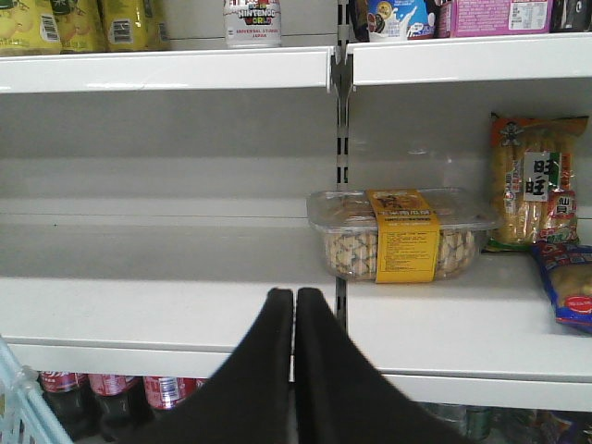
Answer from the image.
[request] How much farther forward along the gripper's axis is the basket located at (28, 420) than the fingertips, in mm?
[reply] About 180 millimeters.
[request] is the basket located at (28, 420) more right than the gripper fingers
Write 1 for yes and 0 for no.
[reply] 0
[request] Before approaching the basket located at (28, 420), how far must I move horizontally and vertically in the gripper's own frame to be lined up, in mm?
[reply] 211 millimeters left, 217 millimeters down.
